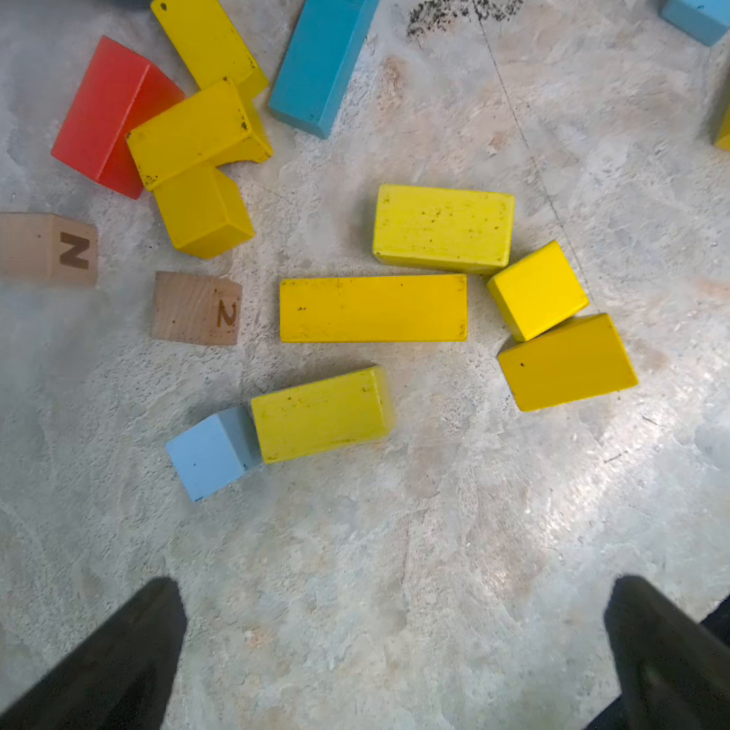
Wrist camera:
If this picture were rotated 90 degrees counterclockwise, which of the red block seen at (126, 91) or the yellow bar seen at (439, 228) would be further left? the red block
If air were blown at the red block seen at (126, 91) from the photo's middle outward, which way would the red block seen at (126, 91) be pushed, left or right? left
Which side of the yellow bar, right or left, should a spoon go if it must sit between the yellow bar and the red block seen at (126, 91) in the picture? left
